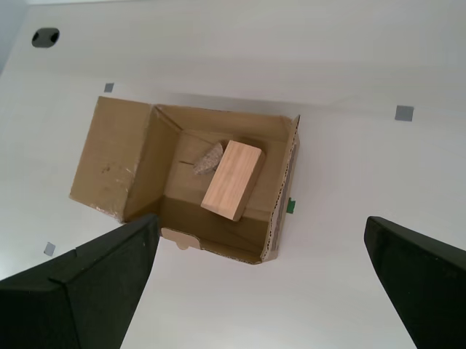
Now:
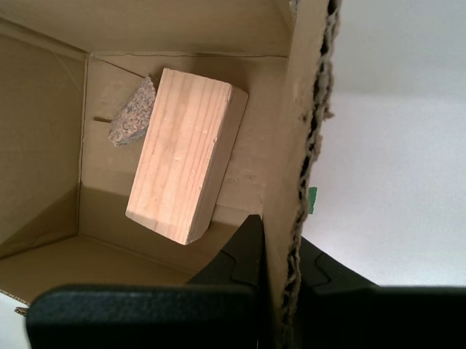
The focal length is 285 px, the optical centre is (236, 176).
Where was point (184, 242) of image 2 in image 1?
[232, 218]
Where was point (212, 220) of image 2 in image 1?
[242, 215]
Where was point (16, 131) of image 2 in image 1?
[151, 160]
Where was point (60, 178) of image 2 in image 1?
[157, 190]
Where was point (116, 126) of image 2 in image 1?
[199, 164]
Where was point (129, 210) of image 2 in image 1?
[203, 203]
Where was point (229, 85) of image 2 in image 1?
[260, 149]
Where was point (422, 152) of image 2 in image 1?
[341, 185]
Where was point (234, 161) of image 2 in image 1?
[256, 186]
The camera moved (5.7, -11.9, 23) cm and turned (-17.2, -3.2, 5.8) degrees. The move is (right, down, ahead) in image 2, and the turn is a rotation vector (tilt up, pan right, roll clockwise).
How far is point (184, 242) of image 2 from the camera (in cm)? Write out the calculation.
Match in image 1: (232, 218)
Lens distortion: small
Corrected for the turn = (232, 218) rotated by (17.2, 3.2, -5.8) degrees = (248, 131)
Parallax in y = 131 - 242 = -111 px
Pixels from centre = 131 - 176 = -45 px
Depth = (focal length * move down - pixels from centre * move ahead) / parallax = (285 * (-11.9) - (-45) * 23) / (-111) = (-3391.5 - (-1035)) / (-111) = -2356.5 / (-111) = 21.2 cm
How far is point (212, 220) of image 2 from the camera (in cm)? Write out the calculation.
Match in image 1: (242, 215)
Lens distortion: small
Corrected for the turn = (242, 215) rotated by (17.2, 3.2, -5.8) degrees = (258, 127)
Parallax in y = 127 - 220 = -93 px
Pixels from centre = 127 - 176 = -49 px
Depth = (focal length * move down - pixels from centre * move ahead) / parallax = (285 * (-11.9) - (-49) * 23) / (-93) = (-3391.5 - (-1127)) / (-93) = -2264.5 / (-93) = 24.3 cm
